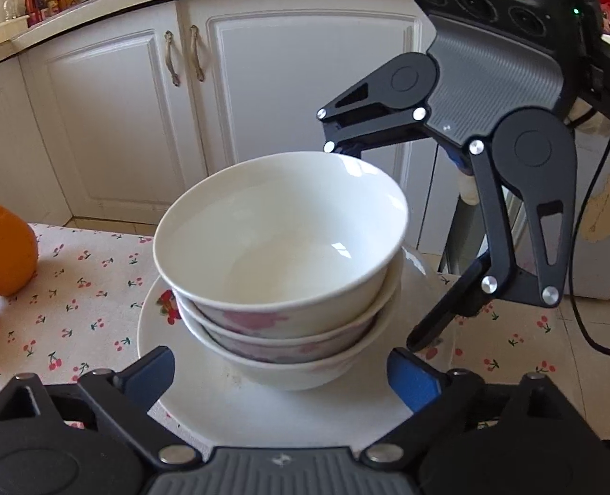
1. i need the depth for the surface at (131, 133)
Approx. 86.1 centimeters.
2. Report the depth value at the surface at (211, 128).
Approx. 82.4 centimeters.
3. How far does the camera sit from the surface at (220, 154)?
Approx. 87.3 centimeters.
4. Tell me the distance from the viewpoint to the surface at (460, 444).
Approx. 5.5 centimeters.
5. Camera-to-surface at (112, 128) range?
Approx. 85.9 centimeters.
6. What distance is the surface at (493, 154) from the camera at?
Approx. 13.7 centimeters.
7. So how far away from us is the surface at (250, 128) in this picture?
Approx. 80.9 centimeters.
